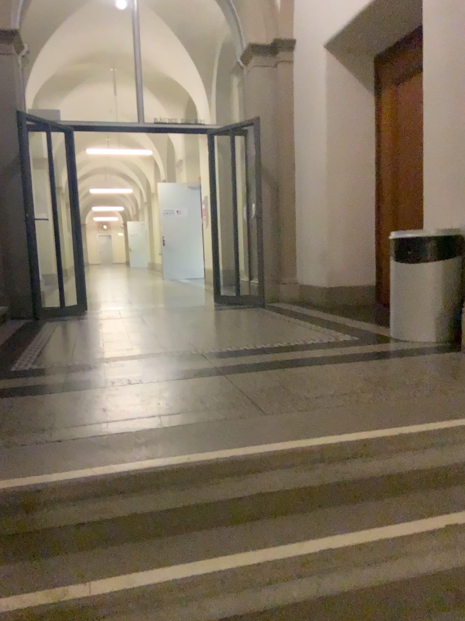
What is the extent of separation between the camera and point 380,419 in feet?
6.12

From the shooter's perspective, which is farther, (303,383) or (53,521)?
(303,383)

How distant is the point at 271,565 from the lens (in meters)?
1.34

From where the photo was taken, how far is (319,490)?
5.50 feet

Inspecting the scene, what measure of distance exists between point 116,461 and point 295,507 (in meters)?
0.57

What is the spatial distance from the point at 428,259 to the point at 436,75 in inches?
50.8

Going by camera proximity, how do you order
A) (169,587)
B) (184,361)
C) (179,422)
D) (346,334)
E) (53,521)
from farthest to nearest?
(346,334)
(184,361)
(179,422)
(53,521)
(169,587)

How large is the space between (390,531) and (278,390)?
36.9 inches

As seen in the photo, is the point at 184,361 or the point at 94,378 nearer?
the point at 94,378

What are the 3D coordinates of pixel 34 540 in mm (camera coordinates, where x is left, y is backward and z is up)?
(547, -1417, -656)

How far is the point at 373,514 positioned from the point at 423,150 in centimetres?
291

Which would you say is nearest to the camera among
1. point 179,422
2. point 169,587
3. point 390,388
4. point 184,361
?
point 169,587

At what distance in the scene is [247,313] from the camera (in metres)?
4.80

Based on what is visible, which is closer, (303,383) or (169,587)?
(169,587)

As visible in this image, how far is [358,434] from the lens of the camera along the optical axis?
1712 millimetres

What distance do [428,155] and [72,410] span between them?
296 centimetres

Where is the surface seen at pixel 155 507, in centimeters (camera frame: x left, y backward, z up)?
(23, -157, -62)

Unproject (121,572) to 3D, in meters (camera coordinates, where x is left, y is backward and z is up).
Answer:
(0.27, -1.27, -0.67)

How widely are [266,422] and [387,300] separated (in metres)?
1.95

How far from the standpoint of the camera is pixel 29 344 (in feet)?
12.2

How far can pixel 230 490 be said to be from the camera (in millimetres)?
1619

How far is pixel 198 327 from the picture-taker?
4090 millimetres

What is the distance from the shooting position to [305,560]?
4.55 feet
